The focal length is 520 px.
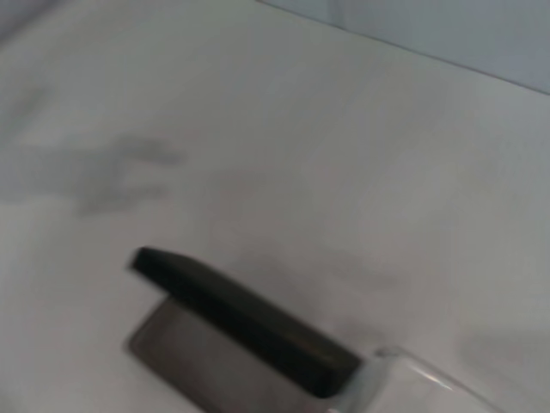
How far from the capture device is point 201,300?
1.064ft

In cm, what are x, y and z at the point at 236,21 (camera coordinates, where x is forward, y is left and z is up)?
(64.5, 5.5, 23.0)

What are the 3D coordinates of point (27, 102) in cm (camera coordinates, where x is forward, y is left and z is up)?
(63.6, 30.7, 12.8)

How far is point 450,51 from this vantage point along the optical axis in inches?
20.19

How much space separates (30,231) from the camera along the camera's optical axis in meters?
0.50

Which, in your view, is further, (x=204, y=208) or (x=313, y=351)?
(x=204, y=208)

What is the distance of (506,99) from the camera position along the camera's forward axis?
475 mm

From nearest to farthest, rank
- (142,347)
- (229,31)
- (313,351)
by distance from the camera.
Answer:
(313,351) → (142,347) → (229,31)

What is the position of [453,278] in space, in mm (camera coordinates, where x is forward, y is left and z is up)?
(377, -124, -51)

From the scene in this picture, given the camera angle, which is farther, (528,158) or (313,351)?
(528,158)

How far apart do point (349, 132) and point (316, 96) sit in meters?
0.07

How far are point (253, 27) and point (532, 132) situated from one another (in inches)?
13.56

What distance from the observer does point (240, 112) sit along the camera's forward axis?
0.54 m

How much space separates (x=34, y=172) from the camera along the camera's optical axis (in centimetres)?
55.4

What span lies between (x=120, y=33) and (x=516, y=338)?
591mm

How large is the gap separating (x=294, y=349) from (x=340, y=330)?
3.41 inches

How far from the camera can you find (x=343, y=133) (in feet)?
1.60

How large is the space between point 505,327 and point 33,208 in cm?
43.8

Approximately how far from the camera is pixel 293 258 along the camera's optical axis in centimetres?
41.4

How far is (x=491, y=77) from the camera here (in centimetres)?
49.8

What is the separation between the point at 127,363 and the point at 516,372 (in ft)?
0.89

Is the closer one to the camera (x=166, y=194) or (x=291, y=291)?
(x=291, y=291)

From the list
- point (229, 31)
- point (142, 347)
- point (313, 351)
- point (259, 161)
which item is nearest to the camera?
point (313, 351)
